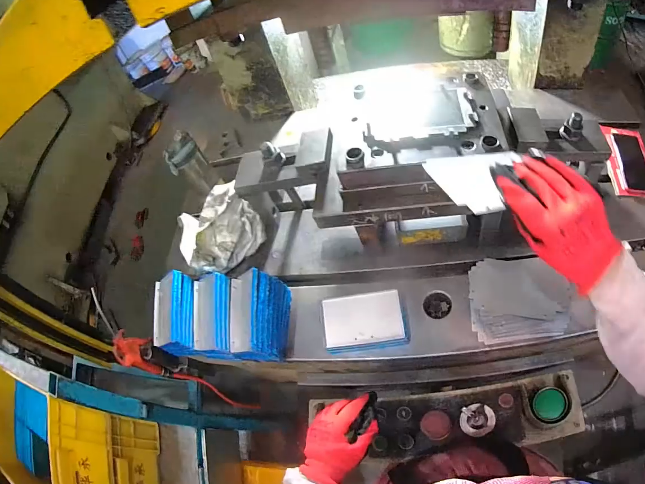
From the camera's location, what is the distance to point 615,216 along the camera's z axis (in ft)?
1.571

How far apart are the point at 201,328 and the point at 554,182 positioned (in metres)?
0.569

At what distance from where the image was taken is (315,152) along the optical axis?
1.747ft

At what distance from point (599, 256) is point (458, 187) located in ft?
0.487

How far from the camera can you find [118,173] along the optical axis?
8.610ft

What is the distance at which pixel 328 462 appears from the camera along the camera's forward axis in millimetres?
371

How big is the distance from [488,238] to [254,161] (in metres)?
0.426

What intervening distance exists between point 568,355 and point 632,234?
0.293 metres

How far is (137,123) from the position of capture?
2.752 meters

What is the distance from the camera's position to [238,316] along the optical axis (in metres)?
0.566

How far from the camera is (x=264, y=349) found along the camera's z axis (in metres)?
0.498

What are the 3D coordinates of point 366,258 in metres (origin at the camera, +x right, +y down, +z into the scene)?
(0.075, 0.029, 0.596)

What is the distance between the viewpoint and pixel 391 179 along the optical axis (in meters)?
0.442

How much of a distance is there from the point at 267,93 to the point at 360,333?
0.624m

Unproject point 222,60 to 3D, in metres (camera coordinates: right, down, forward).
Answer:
(-0.272, -0.429, 0.748)

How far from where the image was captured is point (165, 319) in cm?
59.8

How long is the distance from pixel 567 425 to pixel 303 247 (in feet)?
2.051

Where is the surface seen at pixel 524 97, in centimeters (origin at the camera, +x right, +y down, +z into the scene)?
(46.2, -34.6, 66.4)
